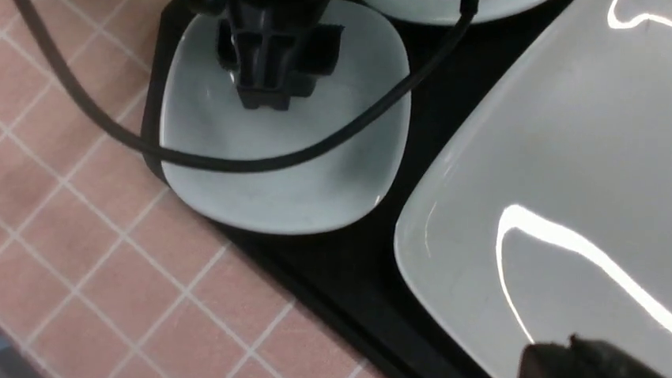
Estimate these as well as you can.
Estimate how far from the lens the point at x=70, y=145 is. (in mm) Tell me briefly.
About 404mm from the camera.
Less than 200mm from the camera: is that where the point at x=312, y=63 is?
no
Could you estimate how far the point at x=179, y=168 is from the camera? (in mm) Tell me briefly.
Estimated at 376mm.
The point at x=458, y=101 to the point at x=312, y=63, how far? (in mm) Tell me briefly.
Just about 88mm.
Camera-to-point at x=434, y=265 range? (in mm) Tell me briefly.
Its depth is about 363mm.
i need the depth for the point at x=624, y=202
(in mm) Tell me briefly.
Estimated at 368mm.
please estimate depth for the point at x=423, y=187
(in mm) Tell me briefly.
Estimated at 365mm.
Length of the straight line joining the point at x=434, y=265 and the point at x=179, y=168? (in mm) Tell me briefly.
Somewhere around 142mm.
